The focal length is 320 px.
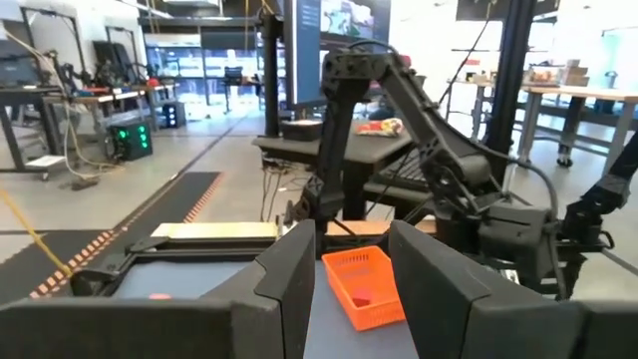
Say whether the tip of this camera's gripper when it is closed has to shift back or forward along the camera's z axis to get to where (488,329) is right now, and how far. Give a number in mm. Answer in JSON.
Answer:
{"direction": "back", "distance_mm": 56}

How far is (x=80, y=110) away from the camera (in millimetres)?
4137

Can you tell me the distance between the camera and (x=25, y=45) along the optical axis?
3518 millimetres

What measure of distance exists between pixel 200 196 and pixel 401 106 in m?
3.129

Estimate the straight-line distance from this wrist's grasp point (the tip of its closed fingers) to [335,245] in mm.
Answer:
612

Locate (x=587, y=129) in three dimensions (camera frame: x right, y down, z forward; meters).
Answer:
(3.241, -0.653, 3.892)

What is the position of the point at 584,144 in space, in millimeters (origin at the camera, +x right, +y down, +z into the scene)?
(3422, -503, 4156)

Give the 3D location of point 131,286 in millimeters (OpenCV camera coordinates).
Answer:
(-349, 190, 586)

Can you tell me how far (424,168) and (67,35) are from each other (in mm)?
5668

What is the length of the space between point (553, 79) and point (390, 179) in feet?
13.977

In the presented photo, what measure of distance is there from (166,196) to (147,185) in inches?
19.62

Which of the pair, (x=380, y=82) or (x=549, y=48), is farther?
(x=549, y=48)

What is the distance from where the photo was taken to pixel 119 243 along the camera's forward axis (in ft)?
7.878

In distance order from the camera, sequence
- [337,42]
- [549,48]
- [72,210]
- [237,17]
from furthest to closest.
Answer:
[237,17], [549,48], [72,210], [337,42]

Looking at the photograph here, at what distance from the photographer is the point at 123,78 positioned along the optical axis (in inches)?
191.94

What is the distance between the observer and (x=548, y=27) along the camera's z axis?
13.667 ft

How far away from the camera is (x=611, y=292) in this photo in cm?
186.9

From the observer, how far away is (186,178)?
150.21 inches

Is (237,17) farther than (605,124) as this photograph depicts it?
Yes

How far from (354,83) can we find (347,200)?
0.503m

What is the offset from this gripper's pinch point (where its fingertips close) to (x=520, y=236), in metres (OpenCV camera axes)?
(0.201, 0.038, 0.230)

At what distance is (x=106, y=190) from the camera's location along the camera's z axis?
341.2 centimetres

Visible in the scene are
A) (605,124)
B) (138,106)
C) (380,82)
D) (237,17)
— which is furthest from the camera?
(237,17)

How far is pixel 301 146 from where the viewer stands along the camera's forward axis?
1.042m

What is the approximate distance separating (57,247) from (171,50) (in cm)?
406.3

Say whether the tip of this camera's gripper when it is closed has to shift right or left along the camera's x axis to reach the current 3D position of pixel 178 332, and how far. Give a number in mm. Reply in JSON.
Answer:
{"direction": "left", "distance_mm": 26}

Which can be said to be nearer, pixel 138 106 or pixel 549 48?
pixel 549 48
